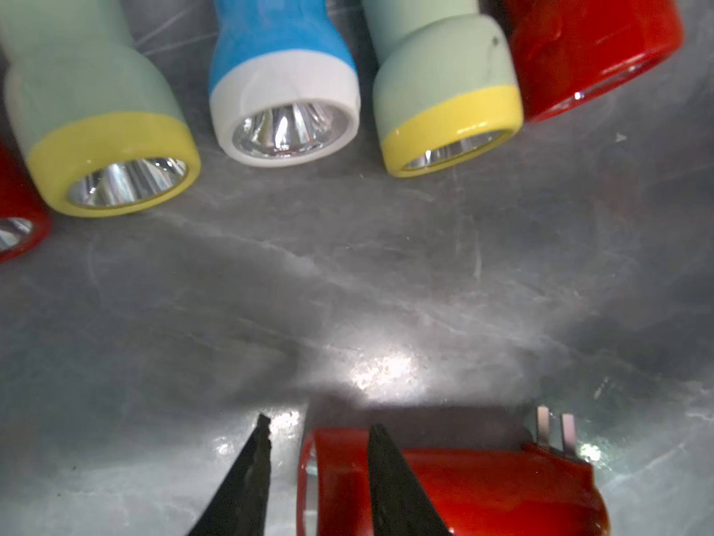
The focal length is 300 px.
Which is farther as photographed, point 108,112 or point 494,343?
point 494,343

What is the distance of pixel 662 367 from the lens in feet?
0.556

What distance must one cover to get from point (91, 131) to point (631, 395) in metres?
0.246

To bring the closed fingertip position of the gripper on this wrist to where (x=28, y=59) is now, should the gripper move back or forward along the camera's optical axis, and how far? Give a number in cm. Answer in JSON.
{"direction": "back", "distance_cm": 2.8}

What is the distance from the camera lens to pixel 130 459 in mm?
112

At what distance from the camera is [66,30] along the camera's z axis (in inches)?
2.85

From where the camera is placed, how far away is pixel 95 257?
4.19 inches

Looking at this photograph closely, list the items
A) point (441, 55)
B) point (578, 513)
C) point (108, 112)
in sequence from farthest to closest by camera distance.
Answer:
point (578, 513), point (441, 55), point (108, 112)

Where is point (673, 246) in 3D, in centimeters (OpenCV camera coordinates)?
(15.6, -1.0, 16.7)

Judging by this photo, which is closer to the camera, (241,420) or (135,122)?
(135,122)

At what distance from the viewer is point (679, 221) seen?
6.59 inches

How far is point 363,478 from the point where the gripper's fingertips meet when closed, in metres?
0.018

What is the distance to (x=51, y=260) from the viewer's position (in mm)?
103

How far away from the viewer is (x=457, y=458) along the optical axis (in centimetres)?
11.8

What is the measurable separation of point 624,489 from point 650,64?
0.183m

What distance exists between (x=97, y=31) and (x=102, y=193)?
4.3 cm

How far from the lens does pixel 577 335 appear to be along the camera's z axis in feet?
0.517

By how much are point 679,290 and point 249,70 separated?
219mm

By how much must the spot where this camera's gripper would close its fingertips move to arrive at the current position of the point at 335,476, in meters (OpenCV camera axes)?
(0.003, 0.011, 0.001)

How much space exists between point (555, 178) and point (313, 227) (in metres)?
0.115

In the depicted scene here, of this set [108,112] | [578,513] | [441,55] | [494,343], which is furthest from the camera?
[494,343]

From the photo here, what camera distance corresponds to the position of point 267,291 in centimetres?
12.2

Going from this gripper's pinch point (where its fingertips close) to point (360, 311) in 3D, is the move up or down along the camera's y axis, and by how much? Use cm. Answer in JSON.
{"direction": "up", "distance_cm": 3.3}

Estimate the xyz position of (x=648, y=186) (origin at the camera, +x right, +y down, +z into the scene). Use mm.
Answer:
(140, -37, 162)

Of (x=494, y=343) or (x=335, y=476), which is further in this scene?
(x=494, y=343)

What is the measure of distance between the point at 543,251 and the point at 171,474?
18.9cm

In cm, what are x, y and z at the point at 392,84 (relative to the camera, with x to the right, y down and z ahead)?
(1.1, -5.5, 9.9)
